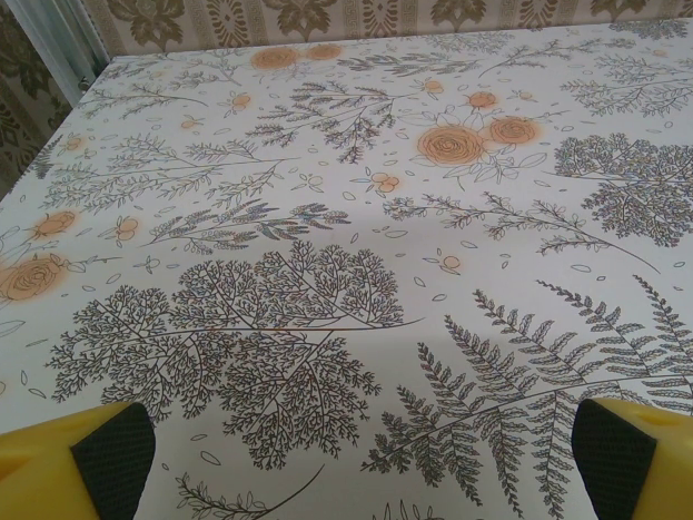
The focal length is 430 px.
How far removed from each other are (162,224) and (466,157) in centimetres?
17.9

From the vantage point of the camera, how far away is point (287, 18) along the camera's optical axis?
39.2cm

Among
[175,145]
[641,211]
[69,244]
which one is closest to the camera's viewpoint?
[641,211]

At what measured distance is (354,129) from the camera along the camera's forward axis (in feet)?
0.94

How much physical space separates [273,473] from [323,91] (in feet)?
0.85

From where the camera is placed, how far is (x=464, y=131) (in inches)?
10.73

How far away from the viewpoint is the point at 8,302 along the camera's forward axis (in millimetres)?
215

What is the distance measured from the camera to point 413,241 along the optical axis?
0.22 m

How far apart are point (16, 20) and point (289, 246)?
35.0cm

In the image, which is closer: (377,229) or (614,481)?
(614,481)

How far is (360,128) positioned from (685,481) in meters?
0.26

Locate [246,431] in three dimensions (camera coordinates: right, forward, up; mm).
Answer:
(-38, 163, -65)

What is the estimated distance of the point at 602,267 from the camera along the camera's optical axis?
19.7 centimetres

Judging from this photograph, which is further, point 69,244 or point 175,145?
point 175,145

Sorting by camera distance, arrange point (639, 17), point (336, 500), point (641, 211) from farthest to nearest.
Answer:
1. point (639, 17)
2. point (641, 211)
3. point (336, 500)

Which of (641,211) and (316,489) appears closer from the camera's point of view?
(316,489)

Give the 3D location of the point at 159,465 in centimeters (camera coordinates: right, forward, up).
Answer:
(-6.8, 15.8, -7.5)

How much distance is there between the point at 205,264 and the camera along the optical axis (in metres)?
0.22

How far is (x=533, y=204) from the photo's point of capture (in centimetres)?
22.6

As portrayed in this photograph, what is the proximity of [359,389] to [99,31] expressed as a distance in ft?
1.39

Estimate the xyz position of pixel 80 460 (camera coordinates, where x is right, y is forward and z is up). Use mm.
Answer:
(-44, 72, -33)

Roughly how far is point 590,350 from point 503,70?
0.23m

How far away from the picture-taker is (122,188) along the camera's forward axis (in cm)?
26.6
